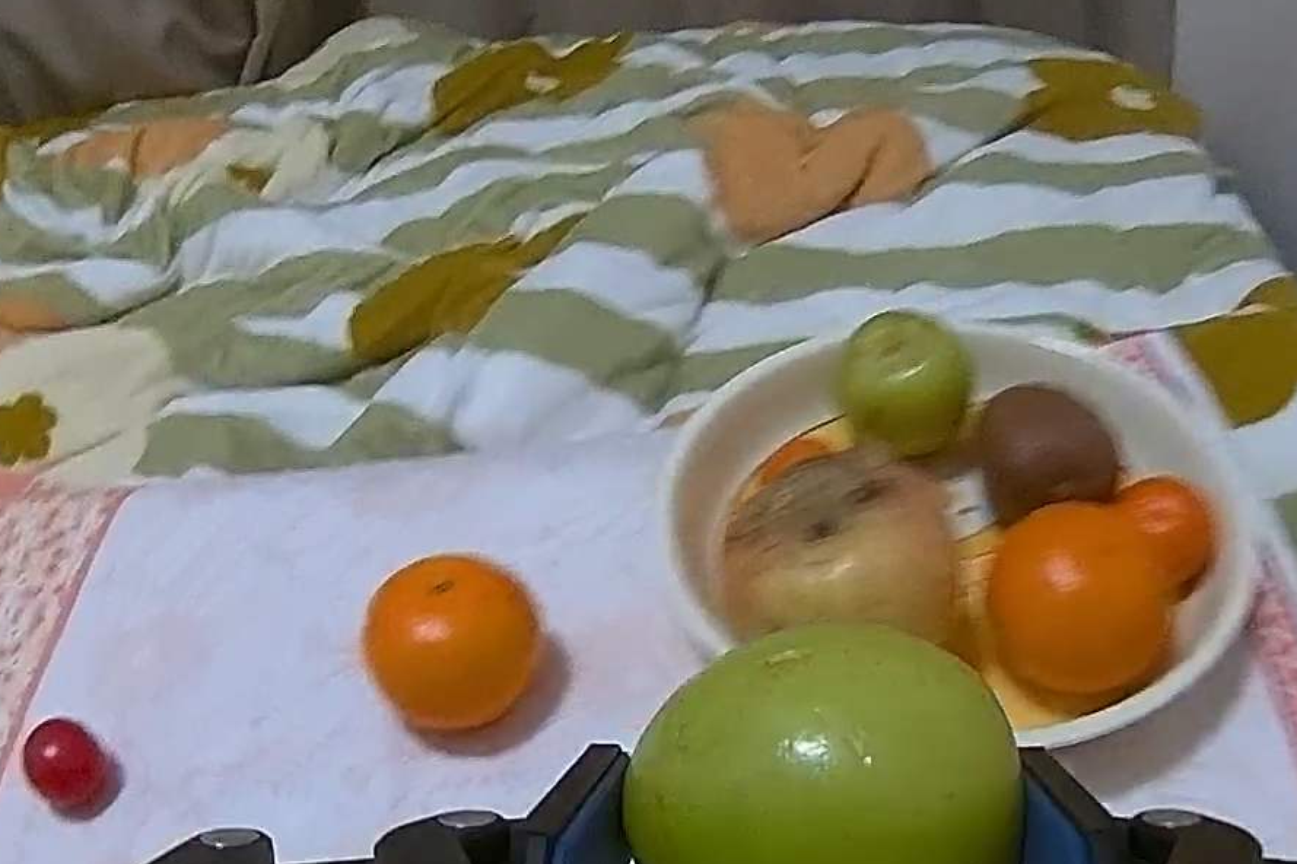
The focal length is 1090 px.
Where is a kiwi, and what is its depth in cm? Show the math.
Pixel: (1042, 445)
Opposite edges: (979, 464), (1108, 431)
Span in the image = sqrt((1108 - 979)^2 + (464 - 431)^2) = 133 px
Actual span ≈ 4.6 cm
Distance from the camera = focal length * actual span / span in the image = 1090 * 4.6 / 133 = 37.7 cm
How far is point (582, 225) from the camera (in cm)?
83.1
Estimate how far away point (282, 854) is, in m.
0.297
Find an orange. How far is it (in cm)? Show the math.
Pixel: (450, 622)
Opposite edges: (414, 564), (492, 719)
Span in the image = sqrt((492 - 414)^2 + (719 - 564)^2) = 174 px
Actual span ≈ 5.4 cm
Distance from the camera = focal length * actual span / span in the image = 1090 * 5.4 / 174 = 33.8 cm
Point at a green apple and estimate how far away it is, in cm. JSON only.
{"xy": [823, 800], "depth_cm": 11.4}
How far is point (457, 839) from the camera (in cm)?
9.8
